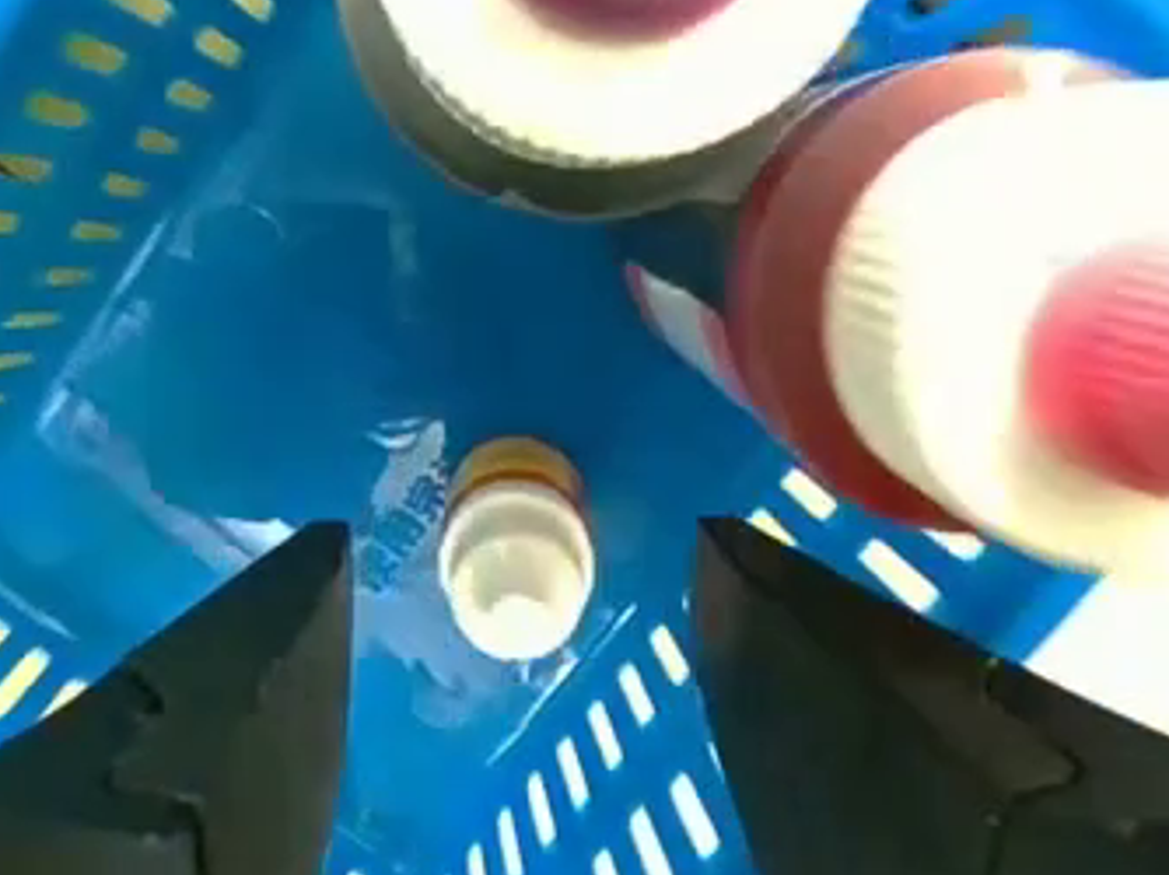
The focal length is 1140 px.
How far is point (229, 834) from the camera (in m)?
0.07
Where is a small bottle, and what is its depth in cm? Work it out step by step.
Position in the image: (519, 568)
Edges: (439, 549), (593, 549)
Size in pixels = 593 - 439 = 154 px
Actual size ≈ 1.8 cm
Depth = focal length · actual size / size in pixels = 1140 · 1.8 / 154 = 13.3 cm
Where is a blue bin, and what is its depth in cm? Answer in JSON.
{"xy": [152, 334], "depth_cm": 16.1}
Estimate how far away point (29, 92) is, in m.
0.11
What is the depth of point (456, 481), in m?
0.15
